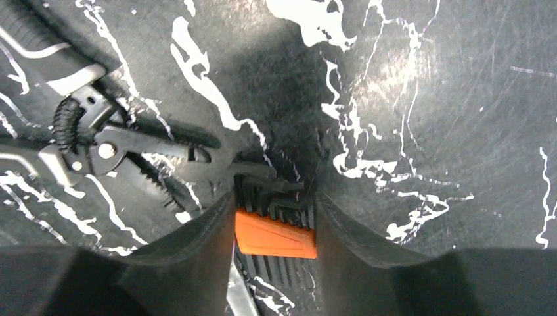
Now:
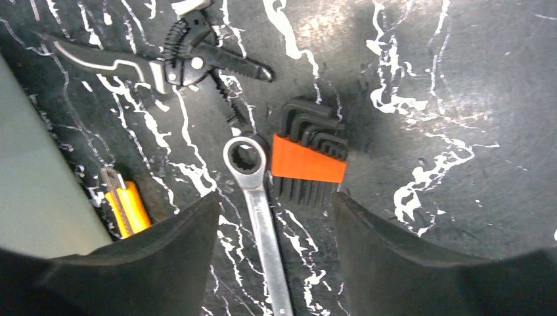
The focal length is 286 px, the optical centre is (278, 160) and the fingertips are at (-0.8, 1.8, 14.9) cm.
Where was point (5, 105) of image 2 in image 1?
out of view
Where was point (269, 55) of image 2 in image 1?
[201, 128]
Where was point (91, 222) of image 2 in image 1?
out of view
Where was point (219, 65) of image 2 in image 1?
[137, 150]
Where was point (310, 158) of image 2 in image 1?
[275, 231]
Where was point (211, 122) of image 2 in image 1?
[145, 204]
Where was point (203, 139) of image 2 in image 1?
[139, 221]
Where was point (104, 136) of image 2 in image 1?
[6, 230]
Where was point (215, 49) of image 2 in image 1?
[126, 133]
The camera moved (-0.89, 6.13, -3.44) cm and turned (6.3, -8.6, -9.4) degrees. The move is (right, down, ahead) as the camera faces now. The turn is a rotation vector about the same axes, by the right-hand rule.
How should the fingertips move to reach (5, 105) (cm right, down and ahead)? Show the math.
Same point in image 1: out of view, so can't triangulate
Depth by eye: about 22.5 cm
Right of the camera: about -21.8 cm
Down from the camera: about -4.5 cm
Offset = (right, down, depth) - fingertips = (-21.8, -4.5, 22.5) - (-0.8, 1.8, 14.9) = (-21.0, -6.3, 7.6) cm
Would closing now pinch that exact spot? no
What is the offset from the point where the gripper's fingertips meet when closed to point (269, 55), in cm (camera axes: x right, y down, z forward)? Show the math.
Same point in image 1: (201, 128)
Lens distortion: small
With the camera's turn undone = (201, 128) rotated by (-6.3, 8.6, 9.4) degrees = (249, 152)
Shift in y = 152 - 55 = 97 px
Pixels from centre = 152 - 160 = -8 px
Depth = (focal length * move down - pixels from centre * move ahead) / shift = (286 * 6.13 - (-8) * (-3.44)) / 97 = (1753.18 - 27.52) / 97 = 1725.66 / 97 = 17.8 cm
Right of the camera = (x - centre x) * depth / focal length = (269 - 278) * 17.8 / 286 = -0.6 cm
Down from the camera = (y - centre y) * depth / focal length = (55 - 160) * 17.8 / 286 = -6.5 cm
Offset = (right, down, depth) - fingertips = (-0.6, -6.5, 17.8) - (-0.8, 1.8, 14.9) = (0.2, -8.3, 2.9) cm
Would closing now pinch that exact spot? no
